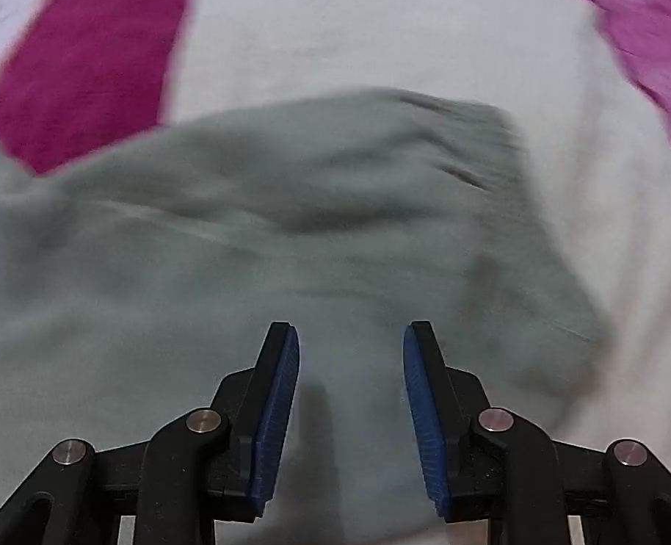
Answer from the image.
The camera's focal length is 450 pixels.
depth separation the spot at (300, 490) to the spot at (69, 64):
5 in
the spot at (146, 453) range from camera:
3 in
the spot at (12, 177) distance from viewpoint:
7 in
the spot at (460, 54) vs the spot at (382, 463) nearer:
the spot at (382, 463)
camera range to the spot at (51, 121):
9 in
